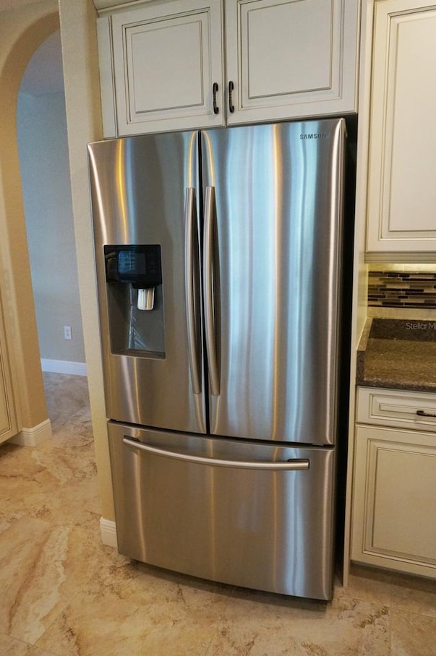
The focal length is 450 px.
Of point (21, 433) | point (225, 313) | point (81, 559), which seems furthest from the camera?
point (21, 433)

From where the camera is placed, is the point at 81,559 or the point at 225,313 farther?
the point at 81,559

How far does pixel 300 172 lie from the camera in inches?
54.6

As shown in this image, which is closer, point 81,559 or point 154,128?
point 154,128

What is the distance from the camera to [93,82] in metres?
1.63

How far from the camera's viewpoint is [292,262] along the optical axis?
4.73 feet

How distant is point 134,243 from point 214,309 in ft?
1.22

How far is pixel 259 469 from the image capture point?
1604 millimetres

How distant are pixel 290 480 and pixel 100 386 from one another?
2.79 ft

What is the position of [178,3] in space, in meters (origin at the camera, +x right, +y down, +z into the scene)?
(-0.13, -1.08, 1.50)

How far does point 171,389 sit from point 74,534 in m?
1.09

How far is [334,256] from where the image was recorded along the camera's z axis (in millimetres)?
1414

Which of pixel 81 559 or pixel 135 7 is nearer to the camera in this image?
pixel 135 7

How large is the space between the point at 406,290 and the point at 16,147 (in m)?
2.38

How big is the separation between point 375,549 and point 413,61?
1.83 meters

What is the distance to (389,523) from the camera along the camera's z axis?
5.71 ft

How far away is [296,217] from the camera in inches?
55.7

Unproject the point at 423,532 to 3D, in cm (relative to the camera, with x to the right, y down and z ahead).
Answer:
(77, 76, 171)

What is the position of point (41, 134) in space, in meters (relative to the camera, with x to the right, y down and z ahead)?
(-1.61, -1.77, 4.12)

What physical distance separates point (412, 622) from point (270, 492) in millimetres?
723

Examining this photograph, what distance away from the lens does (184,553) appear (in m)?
1.81

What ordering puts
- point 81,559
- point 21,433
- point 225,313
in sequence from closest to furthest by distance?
point 225,313 → point 81,559 → point 21,433

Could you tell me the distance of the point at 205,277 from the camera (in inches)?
59.5
